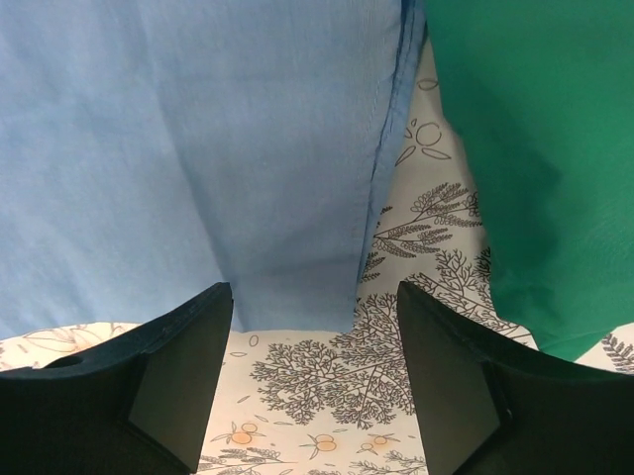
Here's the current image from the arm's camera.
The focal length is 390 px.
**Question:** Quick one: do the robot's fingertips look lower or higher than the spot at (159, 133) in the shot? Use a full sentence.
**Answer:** The robot's fingertips are lower in the shot.

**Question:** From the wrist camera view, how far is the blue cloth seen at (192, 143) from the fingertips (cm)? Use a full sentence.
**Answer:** The blue cloth lies roughly 7.0 centimetres from the fingertips.

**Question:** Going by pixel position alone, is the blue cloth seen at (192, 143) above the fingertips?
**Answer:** Yes.

